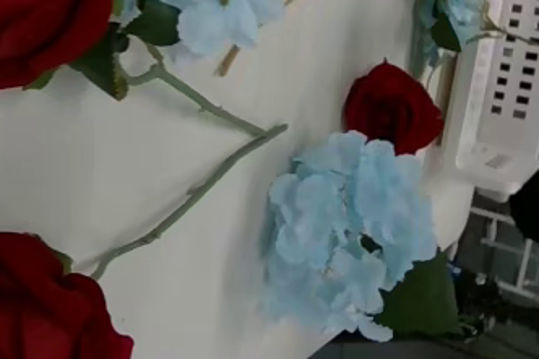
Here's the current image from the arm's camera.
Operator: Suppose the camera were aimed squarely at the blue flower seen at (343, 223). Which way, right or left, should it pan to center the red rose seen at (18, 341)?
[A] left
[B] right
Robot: A
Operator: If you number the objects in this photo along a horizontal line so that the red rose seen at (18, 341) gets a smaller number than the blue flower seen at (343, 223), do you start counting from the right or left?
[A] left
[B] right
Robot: A
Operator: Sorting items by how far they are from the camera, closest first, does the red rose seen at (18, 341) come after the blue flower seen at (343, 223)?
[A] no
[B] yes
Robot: A
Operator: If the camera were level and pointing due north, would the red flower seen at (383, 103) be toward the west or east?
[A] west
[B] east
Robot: B
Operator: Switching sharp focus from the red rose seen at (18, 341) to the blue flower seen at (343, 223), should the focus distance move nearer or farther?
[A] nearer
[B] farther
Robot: B
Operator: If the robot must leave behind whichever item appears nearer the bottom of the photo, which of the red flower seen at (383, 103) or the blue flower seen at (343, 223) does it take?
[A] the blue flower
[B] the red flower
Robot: B
